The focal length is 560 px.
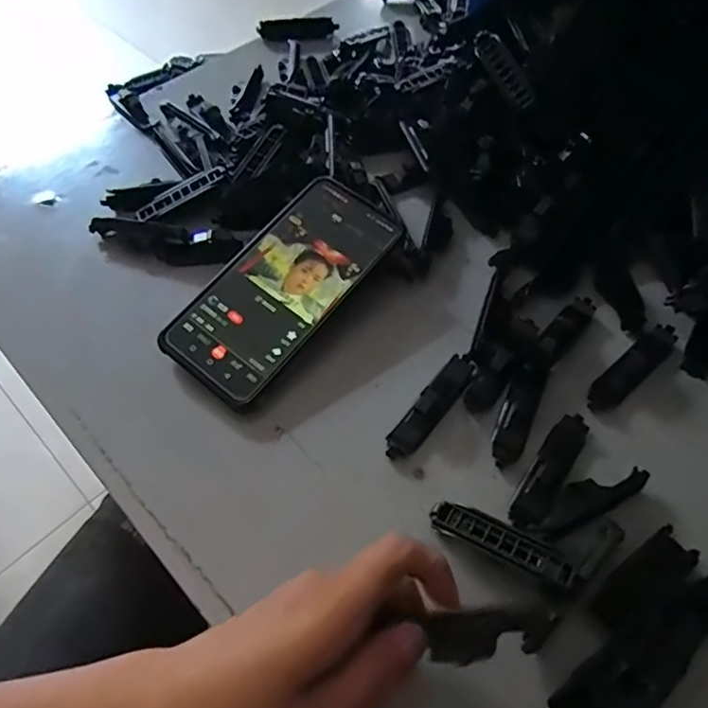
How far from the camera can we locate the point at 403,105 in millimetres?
468

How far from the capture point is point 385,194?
44.1 cm

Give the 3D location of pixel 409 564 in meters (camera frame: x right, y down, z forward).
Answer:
(0.023, 0.089, 0.237)

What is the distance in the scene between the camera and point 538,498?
308mm

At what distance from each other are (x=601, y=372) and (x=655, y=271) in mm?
89

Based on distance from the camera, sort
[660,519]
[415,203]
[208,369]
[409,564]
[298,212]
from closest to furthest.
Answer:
[409,564]
[660,519]
[208,369]
[298,212]
[415,203]

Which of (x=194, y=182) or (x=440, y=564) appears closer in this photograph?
(x=440, y=564)

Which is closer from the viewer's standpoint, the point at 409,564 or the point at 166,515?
the point at 409,564

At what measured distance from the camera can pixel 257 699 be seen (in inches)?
8.09

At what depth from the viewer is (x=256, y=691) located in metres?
0.206

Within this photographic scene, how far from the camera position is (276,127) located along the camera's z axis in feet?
1.492

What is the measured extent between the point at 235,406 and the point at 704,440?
0.928ft

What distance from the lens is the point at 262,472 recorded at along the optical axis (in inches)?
12.80

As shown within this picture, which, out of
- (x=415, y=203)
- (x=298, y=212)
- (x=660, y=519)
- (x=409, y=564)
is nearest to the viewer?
(x=409, y=564)

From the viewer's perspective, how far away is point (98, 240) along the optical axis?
1.412ft

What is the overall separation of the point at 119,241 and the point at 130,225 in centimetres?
1.5

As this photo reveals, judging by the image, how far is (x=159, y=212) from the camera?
1.396 ft

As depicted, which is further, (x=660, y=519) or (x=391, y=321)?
(x=391, y=321)

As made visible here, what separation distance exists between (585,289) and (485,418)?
0.407 ft

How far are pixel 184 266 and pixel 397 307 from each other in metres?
0.160

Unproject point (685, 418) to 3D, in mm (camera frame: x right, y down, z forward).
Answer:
(202, 40, 342)

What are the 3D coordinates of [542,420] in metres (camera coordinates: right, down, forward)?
(0.115, 0.041, 0.340)

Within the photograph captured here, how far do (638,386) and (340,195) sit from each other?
0.771 ft
